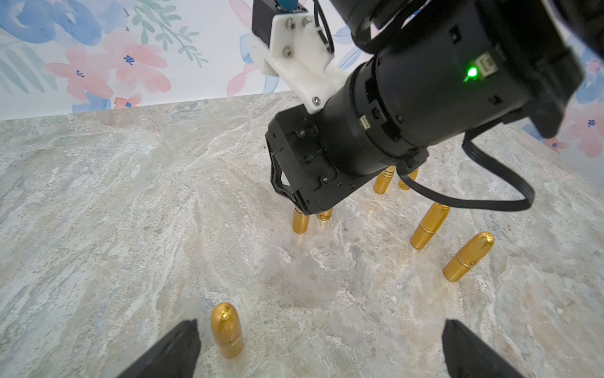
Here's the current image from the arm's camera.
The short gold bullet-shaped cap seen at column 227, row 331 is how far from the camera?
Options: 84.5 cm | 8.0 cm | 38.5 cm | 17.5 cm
17.5 cm

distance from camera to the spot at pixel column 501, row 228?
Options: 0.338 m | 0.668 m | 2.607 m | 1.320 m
0.338 m

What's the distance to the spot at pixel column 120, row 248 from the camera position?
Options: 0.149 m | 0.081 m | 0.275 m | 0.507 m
0.275 m

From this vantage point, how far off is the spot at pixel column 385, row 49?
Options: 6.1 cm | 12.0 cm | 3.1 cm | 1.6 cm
12.0 cm

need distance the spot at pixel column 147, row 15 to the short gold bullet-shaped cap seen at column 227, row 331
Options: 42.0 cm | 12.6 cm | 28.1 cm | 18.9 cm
42.0 cm

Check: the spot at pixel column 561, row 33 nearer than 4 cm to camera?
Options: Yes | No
No

